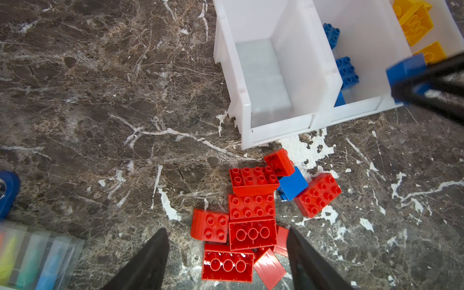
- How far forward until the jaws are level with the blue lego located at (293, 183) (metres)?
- about 0.124 m
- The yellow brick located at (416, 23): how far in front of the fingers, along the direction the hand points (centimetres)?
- about 24.9 cm
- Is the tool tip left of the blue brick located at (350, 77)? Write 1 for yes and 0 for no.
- 1
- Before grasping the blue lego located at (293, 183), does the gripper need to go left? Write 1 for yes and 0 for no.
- 0
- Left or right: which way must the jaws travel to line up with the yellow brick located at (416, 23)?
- right
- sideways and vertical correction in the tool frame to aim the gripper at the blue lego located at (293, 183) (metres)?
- right by 0.098 m; down by 0.066 m
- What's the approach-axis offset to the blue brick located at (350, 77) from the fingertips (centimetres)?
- about 22.9 cm
